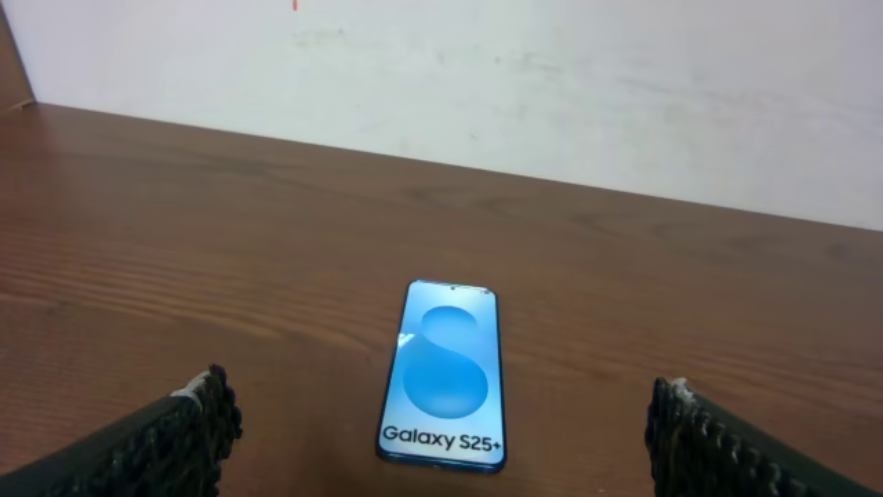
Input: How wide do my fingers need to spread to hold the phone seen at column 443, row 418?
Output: The phone seen at column 443, row 418: about 74mm.
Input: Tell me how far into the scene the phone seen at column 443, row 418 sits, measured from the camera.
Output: About 267mm.
